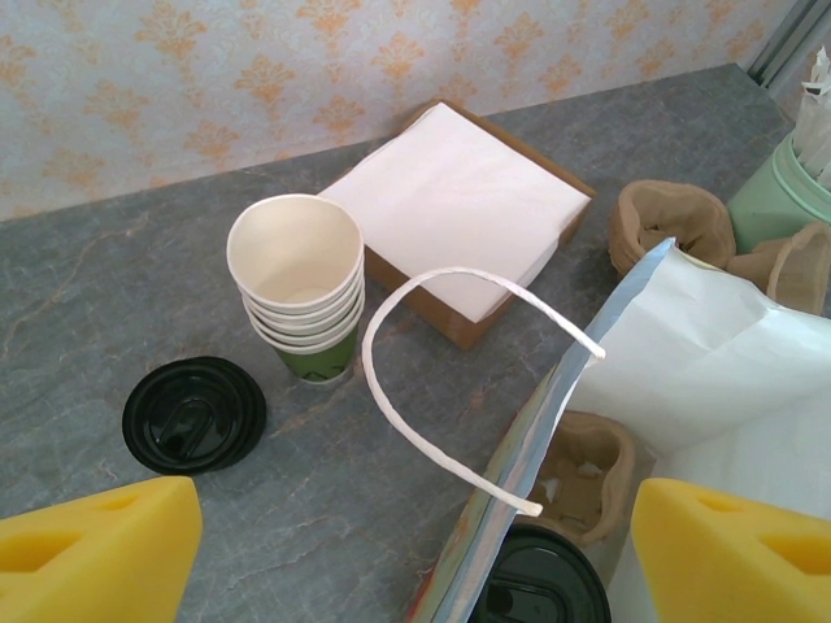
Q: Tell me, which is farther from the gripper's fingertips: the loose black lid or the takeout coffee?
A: The loose black lid
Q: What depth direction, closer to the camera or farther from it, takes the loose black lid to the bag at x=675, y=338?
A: Closer
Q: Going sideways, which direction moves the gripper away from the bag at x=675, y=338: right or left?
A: Left
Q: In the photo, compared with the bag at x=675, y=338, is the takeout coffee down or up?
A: Down
